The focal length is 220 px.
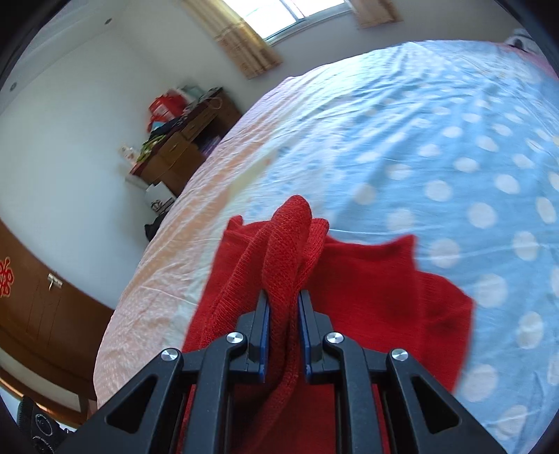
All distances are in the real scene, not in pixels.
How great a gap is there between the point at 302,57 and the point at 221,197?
1.864m

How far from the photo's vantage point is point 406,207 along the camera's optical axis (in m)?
0.199

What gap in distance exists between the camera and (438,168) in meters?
0.196

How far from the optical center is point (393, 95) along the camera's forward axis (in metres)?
0.332

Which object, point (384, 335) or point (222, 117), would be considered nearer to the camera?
point (384, 335)

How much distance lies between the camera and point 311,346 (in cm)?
7.2

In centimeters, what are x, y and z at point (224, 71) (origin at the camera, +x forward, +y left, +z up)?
(168.8, 59.3, 179.1)

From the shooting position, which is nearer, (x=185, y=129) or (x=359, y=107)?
(x=359, y=107)

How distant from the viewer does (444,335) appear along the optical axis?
0.373ft

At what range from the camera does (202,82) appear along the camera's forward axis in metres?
1.841

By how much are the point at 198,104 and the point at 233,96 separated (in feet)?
1.556

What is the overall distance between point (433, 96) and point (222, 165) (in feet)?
1.806

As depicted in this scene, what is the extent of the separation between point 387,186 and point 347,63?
85.5 cm

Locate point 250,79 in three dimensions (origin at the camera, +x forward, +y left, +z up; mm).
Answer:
(1722, 306, 1653)

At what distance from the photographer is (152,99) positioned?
174.7cm

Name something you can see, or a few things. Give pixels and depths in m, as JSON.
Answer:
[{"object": "bed", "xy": [436, 140], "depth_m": 0.215}]

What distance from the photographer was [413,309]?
0.138m

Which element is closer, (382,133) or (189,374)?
(189,374)
